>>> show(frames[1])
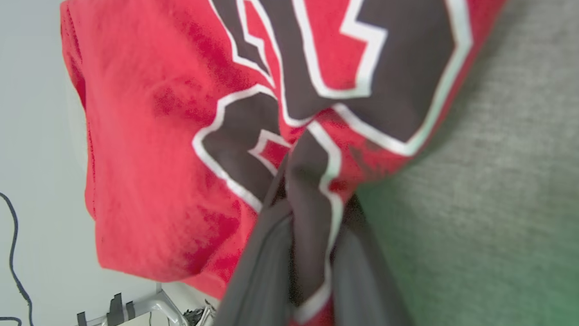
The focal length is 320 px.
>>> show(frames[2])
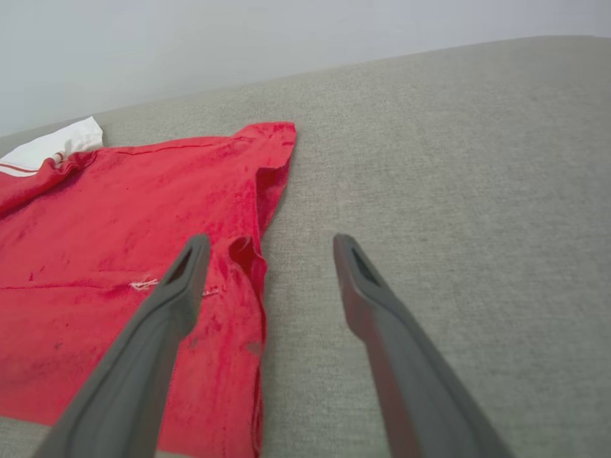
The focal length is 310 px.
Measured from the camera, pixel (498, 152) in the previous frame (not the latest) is 6.8 centimetres away.
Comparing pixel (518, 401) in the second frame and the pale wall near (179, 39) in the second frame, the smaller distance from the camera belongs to pixel (518, 401) in the second frame.
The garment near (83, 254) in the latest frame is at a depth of 20.2 centimetres.
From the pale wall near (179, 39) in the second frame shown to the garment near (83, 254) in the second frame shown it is 43.2 centimetres.
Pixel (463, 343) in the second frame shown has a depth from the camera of 15.0 centimetres.
